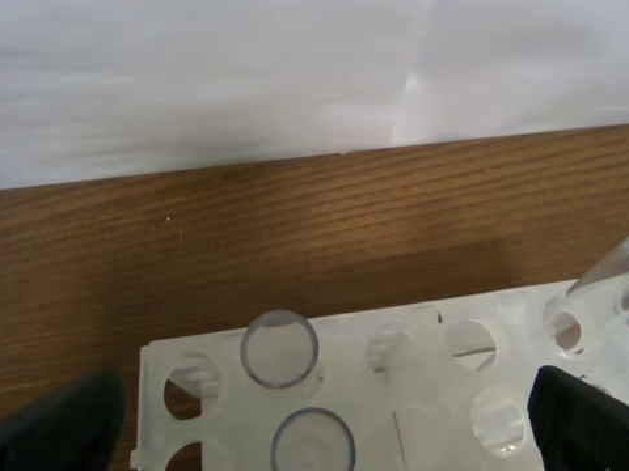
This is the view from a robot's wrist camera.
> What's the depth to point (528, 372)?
13.1cm
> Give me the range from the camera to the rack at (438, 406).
12.8cm
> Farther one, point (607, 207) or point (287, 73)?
Point (607, 207)
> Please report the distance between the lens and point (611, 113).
29.6cm
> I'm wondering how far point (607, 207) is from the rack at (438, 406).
22.1cm
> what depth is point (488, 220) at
26.5cm
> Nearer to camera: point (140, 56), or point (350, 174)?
Point (140, 56)
